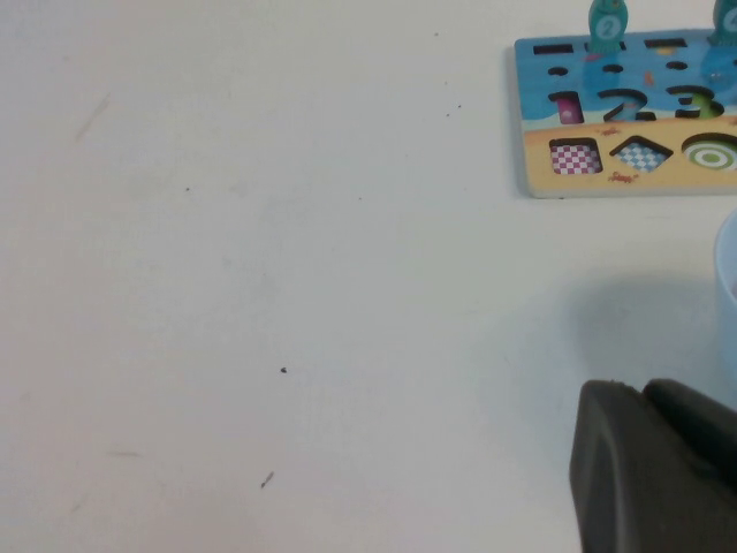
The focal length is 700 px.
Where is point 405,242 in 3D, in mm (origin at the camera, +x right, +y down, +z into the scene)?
(18, -22, 369)

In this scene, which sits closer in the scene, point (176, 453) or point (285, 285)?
point (176, 453)

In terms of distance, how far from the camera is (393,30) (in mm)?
538

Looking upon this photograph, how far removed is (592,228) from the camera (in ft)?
1.166

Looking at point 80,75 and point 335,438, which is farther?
point 80,75

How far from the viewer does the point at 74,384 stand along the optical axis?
1.090 ft

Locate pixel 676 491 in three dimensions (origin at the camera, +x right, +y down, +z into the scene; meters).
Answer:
(0.035, 0.024, 0.081)

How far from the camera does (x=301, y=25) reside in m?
0.563

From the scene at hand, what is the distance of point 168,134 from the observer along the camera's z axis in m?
0.474

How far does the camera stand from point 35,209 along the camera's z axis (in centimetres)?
43.6

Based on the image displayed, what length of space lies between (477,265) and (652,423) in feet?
0.831

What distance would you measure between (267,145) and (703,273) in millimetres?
267

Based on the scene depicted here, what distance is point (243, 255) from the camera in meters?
0.380

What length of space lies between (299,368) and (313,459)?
0.161ft

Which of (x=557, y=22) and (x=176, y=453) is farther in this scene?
(x=557, y=22)

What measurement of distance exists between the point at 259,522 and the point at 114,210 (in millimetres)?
236

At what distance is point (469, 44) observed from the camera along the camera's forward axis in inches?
20.09

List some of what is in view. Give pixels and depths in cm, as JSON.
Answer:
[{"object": "board", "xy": [541, 115], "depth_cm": 42.3}]
